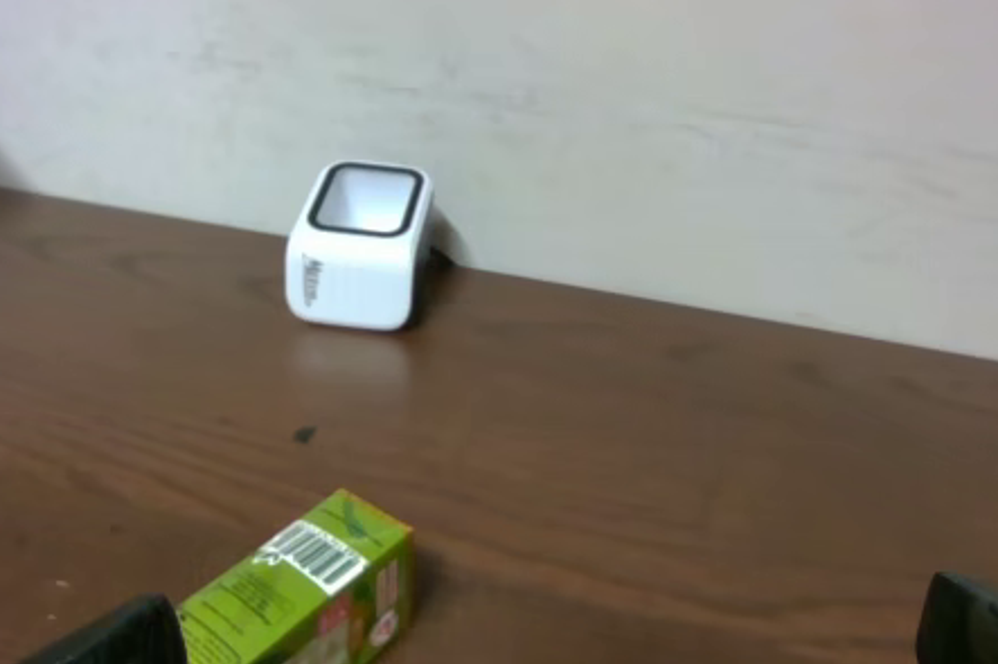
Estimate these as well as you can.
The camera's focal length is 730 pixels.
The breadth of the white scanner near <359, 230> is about 8.8 centimetres.
